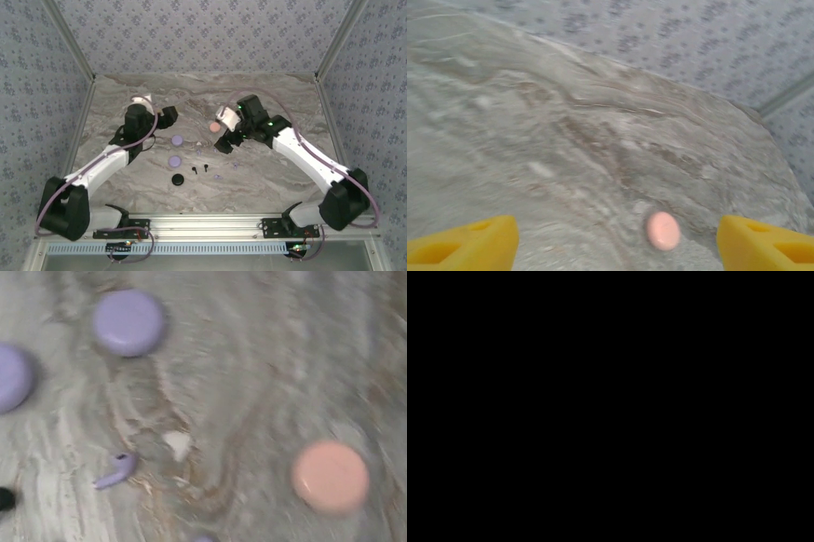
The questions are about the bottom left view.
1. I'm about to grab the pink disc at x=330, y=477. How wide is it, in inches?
approx. 2.0 inches
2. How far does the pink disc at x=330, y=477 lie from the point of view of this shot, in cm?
approx. 27.1 centimetres
